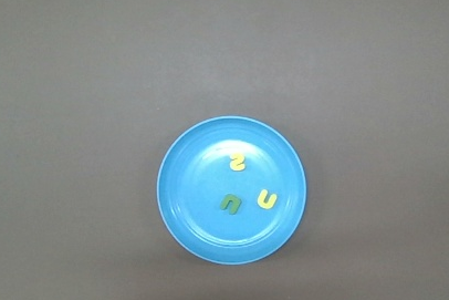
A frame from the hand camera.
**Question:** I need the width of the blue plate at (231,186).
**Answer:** 20 cm

